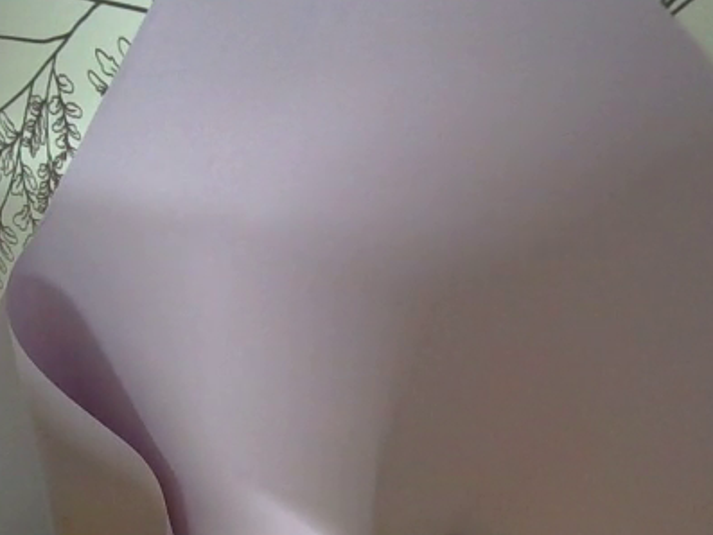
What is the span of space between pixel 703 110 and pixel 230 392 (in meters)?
0.073

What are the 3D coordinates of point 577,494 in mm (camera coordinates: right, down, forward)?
(25, 26, 78)

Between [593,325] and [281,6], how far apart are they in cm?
5.1

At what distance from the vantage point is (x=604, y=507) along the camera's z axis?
0.076 meters

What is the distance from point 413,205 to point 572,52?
0.023 metres

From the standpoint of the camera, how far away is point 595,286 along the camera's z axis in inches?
2.81

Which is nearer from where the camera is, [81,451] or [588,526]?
[588,526]

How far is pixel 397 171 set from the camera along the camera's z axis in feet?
0.265

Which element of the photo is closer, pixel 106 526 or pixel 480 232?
pixel 480 232

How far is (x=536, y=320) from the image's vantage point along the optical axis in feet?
0.248

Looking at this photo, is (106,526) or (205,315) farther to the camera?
(106,526)

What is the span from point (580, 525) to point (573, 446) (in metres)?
0.010

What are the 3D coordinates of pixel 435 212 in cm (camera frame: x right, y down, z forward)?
(0.9, -0.6, 7.9)

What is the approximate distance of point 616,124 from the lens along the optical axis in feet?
0.219

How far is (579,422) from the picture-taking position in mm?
76

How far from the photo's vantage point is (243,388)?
0.337ft

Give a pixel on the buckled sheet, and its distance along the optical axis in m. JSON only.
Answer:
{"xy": [484, 246], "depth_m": 0.077}

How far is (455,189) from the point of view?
0.077 meters
